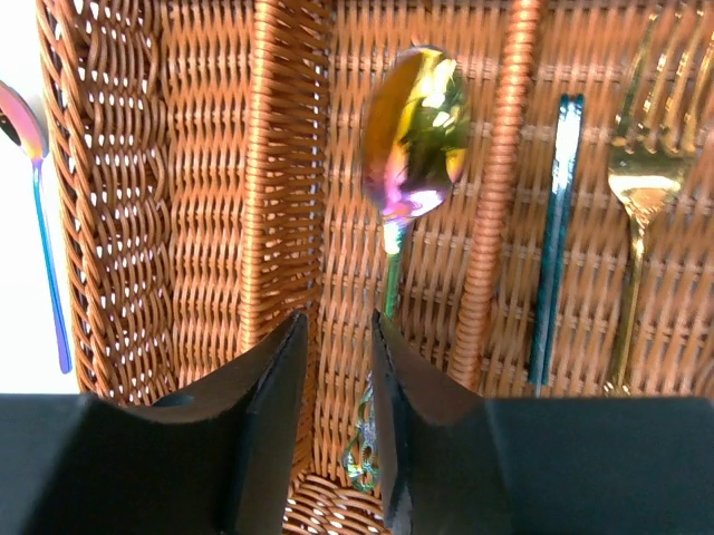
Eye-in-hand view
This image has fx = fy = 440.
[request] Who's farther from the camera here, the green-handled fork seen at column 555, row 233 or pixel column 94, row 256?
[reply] pixel column 94, row 256
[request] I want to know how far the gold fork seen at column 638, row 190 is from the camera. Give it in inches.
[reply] 6.4 inches
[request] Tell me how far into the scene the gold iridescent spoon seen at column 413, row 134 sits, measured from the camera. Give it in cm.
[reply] 15.7 centimetres
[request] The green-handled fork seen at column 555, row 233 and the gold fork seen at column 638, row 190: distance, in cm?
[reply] 3.4 centimetres
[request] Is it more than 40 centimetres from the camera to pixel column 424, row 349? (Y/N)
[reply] N
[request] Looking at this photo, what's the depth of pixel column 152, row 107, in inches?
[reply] 8.7 inches
